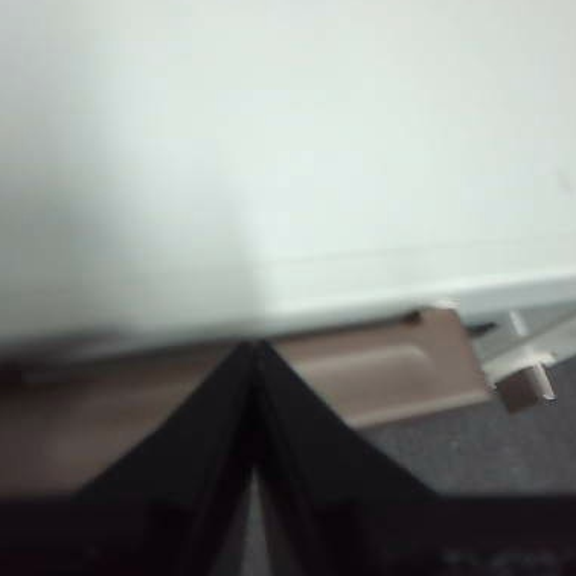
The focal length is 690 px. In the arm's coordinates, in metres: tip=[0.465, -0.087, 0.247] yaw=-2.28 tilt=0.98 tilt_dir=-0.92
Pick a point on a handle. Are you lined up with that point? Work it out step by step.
Handle: pixel (139, 404)
Going straight down, the gripper lands at: (213, 413)
Offset right in the image ≈ -0.015 m
Offset up in the image ≈ 0.003 m
Image right, in the arm's axes = (cos(yaw), sin(yaw)) = (cos(-2.28), sin(-2.28)) = (-0.651, -0.759)
Image up, in the arm's axes = (-sin(yaw), cos(yaw)) = (0.759, -0.651)
Move = offset right × image right + offset up × image up = -0.015 × (-0.651, -0.759) + 0.003 × (0.759, -0.651) = (0.012, 0.009) m
New position = tip + move = (0.465, -0.087) + (0.012, 0.009) = (0.477, -0.078) m
Distance to move = √(0.012² + 0.009²) = 0.015 m
Lined up (within 0.02 m)? 0.015 < 0.02, so yes
